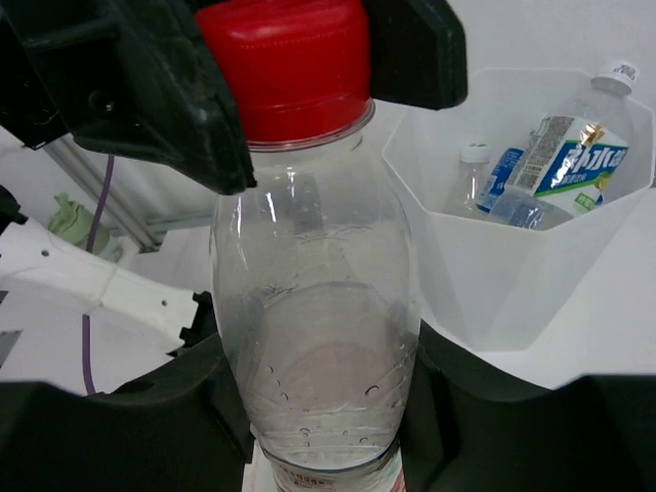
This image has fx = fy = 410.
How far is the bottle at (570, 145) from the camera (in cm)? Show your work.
True size ~ 6.8 cm
Edge pixels: (539, 128), (614, 170)
Apparent size = sqrt((614 - 539)**2 + (170 - 128)**2) = 86 px
Distance from the camera = focal length * true size / apparent size = 410 * 6.8 / 86 = 32.4 cm
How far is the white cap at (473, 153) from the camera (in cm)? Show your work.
True size ~ 3.2 cm
Edge pixels: (460, 153), (489, 153)
Apparent size = 489 - 460 = 29 px
Distance from the camera = focal length * true size / apparent size = 410 * 3.2 / 29 = 45.2 cm
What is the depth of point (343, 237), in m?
0.08
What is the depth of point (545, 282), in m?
0.35
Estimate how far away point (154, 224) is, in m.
0.84
